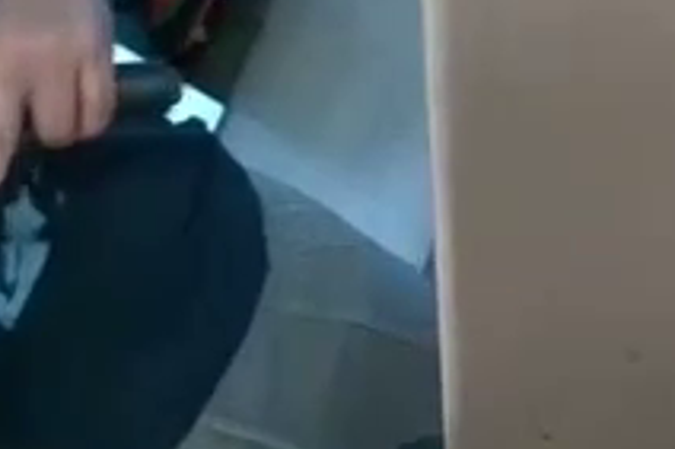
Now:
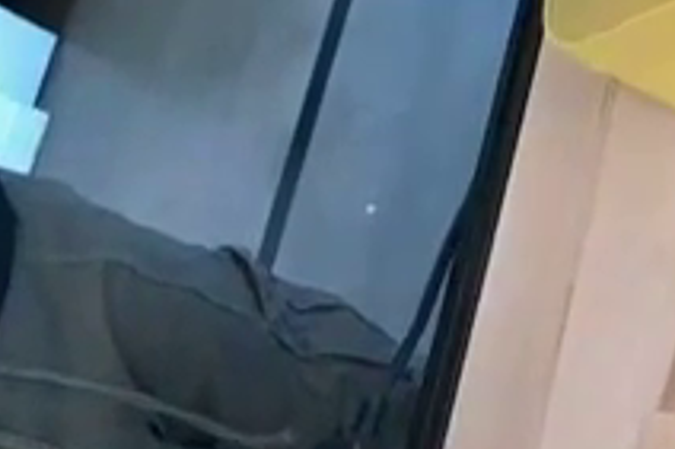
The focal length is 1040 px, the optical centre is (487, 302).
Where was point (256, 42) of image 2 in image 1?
[412, 118]
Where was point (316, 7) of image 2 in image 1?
hidden
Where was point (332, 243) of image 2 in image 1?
hidden
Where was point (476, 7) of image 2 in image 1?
hidden
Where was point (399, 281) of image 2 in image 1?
hidden
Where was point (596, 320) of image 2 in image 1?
out of view
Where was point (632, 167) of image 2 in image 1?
out of view
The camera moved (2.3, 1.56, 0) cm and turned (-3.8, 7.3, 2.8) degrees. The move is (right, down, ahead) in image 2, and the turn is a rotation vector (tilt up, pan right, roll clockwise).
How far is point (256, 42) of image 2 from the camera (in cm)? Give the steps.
Same point in image 1: (412, 118)
Lens distortion: small
Without the rotation = (412, 118) rotated by (3.8, -7.3, -2.8) degrees = (264, 49)
Shift in x = 264 - 256 = 8 px, too small to triangulate
Depth by eye ≈ 257.5 cm
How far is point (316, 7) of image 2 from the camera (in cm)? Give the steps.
Same point in image 1: hidden, so can't triangulate
Depth by eye ≈ 243.0 cm
